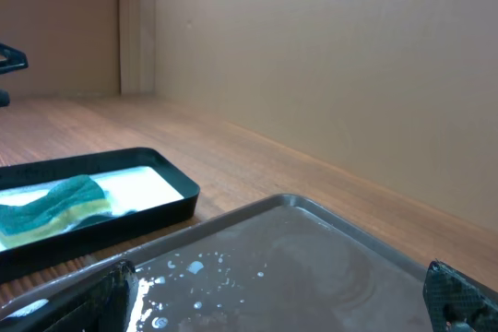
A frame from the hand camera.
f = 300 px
Where is the green sponge at pixel column 49, row 205 left-right relative to the gripper fingers, and how far? (Unit: centimetres) 27.8cm left
how far do the fingers have to go forward to get to the green sponge at pixel column 49, row 205
(Unit: centimetres) approximately 22.7cm
